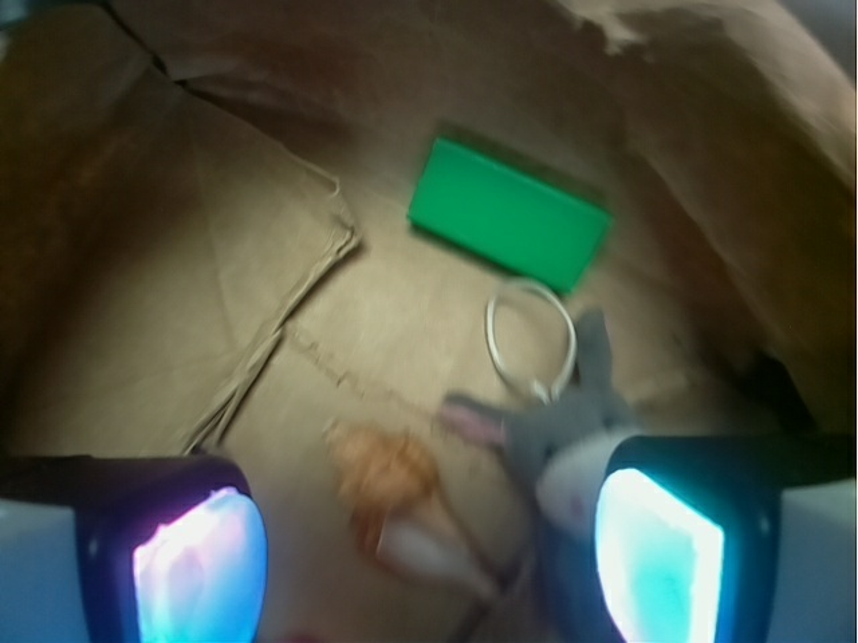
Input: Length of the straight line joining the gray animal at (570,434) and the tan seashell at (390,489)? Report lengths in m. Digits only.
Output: 0.050
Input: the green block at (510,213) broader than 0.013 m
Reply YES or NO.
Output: YES
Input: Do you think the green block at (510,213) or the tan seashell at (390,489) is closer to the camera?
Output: tan seashell
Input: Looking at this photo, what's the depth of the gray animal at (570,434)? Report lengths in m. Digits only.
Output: 0.115
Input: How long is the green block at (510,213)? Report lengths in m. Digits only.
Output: 0.060
